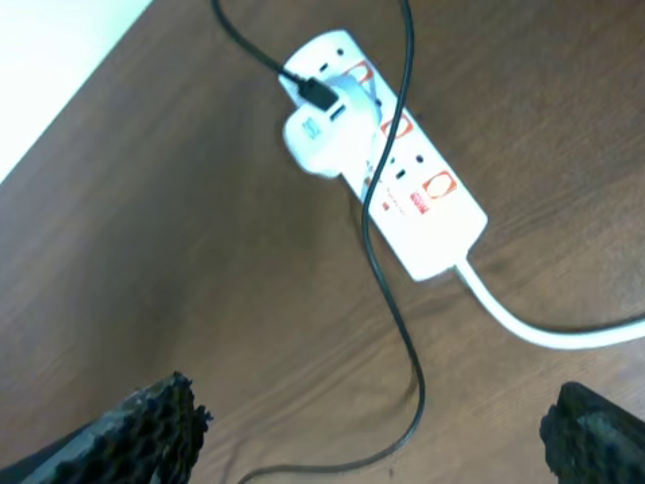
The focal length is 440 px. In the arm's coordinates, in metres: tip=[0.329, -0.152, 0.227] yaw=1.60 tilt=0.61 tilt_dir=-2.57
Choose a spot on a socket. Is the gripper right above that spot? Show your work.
Socket: at (427, 214)
Where the gripper would land: (490, 314)
Offset right in the image ≈ -0.040 m
Offset up in the image ≈ 0.071 m
Image right, in the arm's axes = (cos(yaw), sin(yaw)) = (cos(1.60), sin(1.60)) = (-0.029, 1.000)
Image up, in the arm's axes = (-sin(yaw), cos(yaw)) = (-1.000, -0.029)
Move = offset right × image right + offset up × image up = -0.040 × (-0.029, 1.000) + 0.071 × (-1.000, -0.029) = (-0.070, -0.042) m
Goal = tip + move = (0.329, -0.152) + (-0.070, -0.042) = (0.259, -0.194) m
Distance to move = √((-0.070)² + (-0.042)²) = 0.082 m
Lined up (within 0.02 m)? 0.082 ≥ 0.02, so no
